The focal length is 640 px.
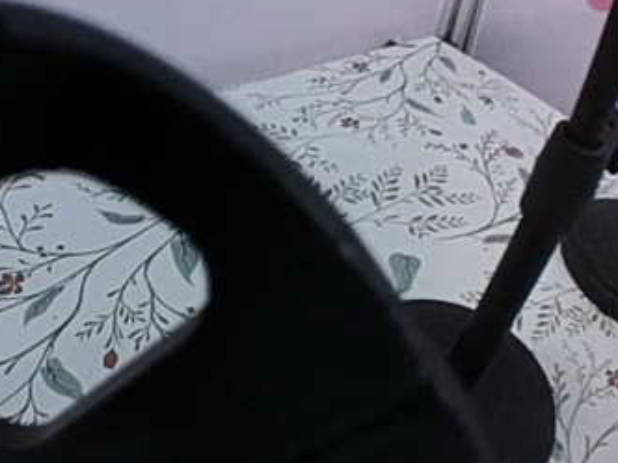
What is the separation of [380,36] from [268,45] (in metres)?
0.136

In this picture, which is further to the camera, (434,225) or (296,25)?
(296,25)

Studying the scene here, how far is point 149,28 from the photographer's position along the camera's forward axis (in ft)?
1.302

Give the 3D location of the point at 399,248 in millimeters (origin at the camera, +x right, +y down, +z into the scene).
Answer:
(51, 9, 356)

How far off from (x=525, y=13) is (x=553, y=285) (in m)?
0.335

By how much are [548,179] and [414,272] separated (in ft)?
0.521

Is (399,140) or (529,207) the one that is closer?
(529,207)

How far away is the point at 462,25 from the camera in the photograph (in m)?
0.619

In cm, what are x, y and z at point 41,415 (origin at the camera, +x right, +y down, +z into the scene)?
(-10.8, 7.8, 23.8)

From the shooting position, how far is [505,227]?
15.32 inches

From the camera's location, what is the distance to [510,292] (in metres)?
0.222

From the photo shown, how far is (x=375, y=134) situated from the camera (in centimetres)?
44.1

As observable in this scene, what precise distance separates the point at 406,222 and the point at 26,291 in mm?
216

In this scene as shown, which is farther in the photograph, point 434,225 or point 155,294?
point 434,225

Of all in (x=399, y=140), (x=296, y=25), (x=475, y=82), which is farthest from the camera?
(x=475, y=82)

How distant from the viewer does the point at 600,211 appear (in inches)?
15.65

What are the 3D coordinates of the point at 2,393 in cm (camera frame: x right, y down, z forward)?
(-12.7, 7.0, 24.0)

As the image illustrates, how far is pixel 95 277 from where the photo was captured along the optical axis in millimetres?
300

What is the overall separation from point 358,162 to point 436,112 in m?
0.107

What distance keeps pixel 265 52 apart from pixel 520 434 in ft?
1.119

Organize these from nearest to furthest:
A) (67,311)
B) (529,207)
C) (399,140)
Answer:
(529,207) → (67,311) → (399,140)

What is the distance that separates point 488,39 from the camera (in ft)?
2.045

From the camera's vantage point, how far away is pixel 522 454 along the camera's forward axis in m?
0.254
